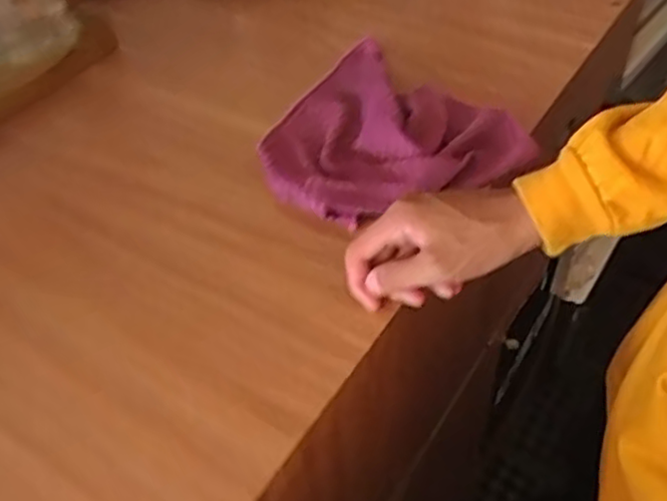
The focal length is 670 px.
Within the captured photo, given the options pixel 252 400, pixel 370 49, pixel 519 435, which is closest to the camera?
pixel 252 400

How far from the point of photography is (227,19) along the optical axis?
81.5 centimetres

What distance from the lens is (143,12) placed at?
77.8 cm

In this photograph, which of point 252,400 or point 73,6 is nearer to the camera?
point 252,400

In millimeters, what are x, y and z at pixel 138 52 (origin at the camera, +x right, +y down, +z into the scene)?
(-224, -227, 770)

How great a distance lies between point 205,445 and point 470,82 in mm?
427

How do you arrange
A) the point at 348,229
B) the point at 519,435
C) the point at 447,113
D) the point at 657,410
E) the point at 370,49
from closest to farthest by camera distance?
the point at 657,410
the point at 348,229
the point at 447,113
the point at 370,49
the point at 519,435

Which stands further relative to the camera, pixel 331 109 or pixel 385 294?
pixel 331 109

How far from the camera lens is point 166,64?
78.2cm

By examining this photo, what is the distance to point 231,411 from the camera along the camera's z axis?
435mm

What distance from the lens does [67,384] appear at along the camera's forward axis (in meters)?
0.459

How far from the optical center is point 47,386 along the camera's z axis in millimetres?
457

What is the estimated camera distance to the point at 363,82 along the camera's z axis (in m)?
0.669

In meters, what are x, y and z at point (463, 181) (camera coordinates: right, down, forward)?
(0.106, -0.057, 0.550)

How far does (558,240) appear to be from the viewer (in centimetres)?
43.5

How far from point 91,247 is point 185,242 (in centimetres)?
7.6

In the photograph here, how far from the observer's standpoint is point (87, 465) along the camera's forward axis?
41.6cm

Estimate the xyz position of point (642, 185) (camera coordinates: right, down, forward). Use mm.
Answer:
(188, -40, 409)

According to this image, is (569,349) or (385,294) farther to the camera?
(569,349)

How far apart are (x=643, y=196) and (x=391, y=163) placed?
212mm

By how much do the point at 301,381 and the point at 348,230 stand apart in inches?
5.50

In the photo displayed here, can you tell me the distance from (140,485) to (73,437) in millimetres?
60

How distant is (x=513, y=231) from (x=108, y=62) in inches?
20.70
